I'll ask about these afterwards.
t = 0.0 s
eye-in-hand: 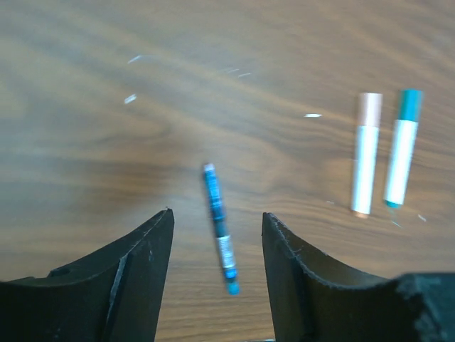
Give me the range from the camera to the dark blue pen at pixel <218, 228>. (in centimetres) 22.7 cm
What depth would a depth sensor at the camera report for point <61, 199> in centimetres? 18.4 cm
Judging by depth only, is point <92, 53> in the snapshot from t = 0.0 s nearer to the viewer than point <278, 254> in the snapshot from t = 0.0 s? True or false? false
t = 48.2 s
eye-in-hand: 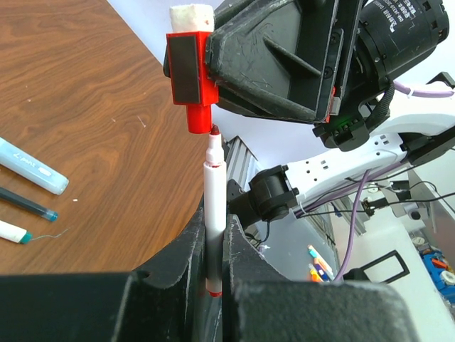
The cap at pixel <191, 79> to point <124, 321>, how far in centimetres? 7.7 cm
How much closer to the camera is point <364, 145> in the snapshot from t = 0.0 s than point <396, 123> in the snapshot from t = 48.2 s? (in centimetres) 6.9 cm
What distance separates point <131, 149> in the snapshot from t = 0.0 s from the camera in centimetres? 19.4 cm
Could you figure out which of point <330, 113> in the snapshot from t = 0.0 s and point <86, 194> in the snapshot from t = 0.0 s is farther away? point <330, 113> in the snapshot from t = 0.0 s
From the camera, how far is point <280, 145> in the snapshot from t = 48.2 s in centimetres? 79.8 cm
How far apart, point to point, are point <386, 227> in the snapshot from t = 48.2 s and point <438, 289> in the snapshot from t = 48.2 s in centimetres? 62.0 cm
